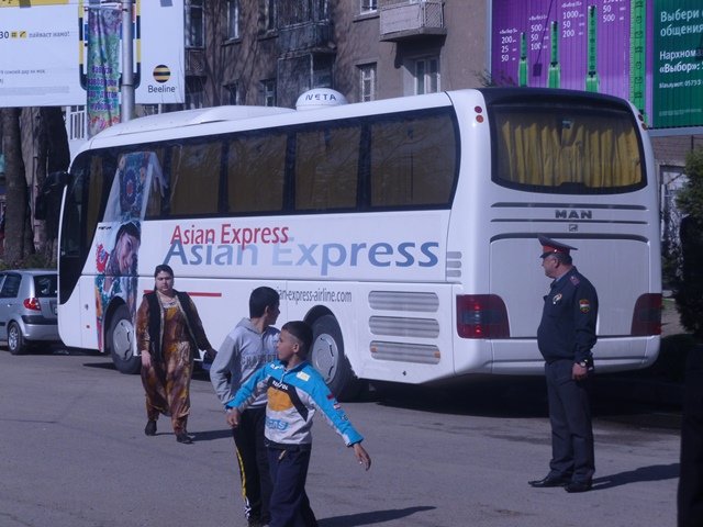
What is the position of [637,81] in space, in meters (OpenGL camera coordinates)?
(5.28, 3.35, -24.14)

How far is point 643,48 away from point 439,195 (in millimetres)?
11377

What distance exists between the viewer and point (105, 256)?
1991 cm

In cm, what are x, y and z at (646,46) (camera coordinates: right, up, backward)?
(538, 396, -2388)

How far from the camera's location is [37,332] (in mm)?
23359

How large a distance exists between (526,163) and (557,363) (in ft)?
14.7

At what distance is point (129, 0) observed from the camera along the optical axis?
2538 centimetres

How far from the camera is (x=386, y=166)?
14703mm

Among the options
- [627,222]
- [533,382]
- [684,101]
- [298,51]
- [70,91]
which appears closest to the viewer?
[627,222]

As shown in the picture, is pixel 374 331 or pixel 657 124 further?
pixel 657 124

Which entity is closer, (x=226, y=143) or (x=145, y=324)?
(x=145, y=324)

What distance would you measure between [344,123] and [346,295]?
2039mm

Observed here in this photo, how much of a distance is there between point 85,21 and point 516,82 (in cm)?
947

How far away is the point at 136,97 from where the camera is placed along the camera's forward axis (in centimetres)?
2809

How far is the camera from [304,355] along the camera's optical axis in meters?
7.29

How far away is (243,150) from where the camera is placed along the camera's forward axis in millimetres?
17156

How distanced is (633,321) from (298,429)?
25.5 ft

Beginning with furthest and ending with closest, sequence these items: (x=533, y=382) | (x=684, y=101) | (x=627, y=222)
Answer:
(x=684, y=101) → (x=533, y=382) → (x=627, y=222)

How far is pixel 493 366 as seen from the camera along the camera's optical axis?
13.4m

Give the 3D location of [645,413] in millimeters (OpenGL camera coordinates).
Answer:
(3368, -1719, -15000)

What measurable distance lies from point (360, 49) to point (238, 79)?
716 centimetres

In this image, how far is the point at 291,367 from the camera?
7273mm

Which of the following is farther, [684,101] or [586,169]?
[684,101]
